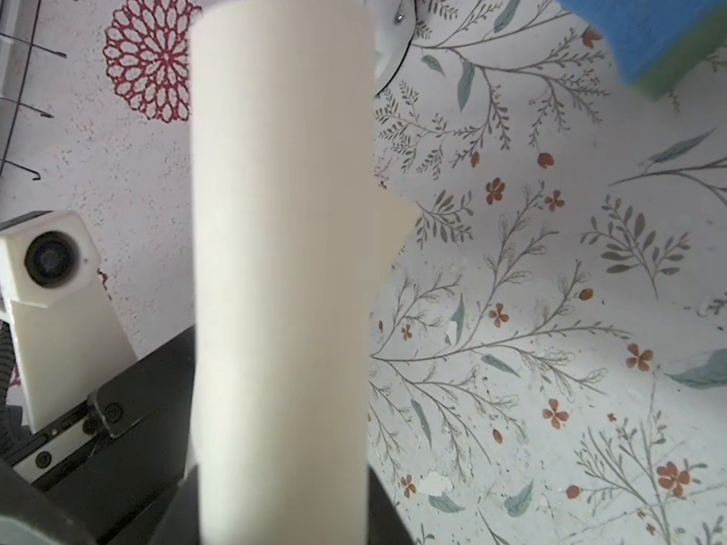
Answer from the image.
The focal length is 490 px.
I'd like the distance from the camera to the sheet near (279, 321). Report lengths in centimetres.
It's 6.4 cm away.
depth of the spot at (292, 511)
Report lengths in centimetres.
The camera is 6.9 cm from the spot at (292, 511).
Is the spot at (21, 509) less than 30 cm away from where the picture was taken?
yes
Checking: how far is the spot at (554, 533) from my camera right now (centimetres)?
I'd say 29.4 cm.
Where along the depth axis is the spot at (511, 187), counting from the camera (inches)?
About 13.4 in.
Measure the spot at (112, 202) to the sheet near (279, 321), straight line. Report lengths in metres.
My estimate is 0.661 m.
